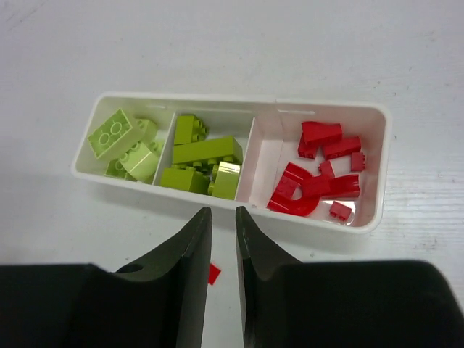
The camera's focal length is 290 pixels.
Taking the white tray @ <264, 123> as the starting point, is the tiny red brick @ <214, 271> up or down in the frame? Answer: down
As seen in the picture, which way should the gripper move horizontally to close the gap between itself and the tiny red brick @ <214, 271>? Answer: left
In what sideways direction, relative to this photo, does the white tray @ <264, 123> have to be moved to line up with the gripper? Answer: left
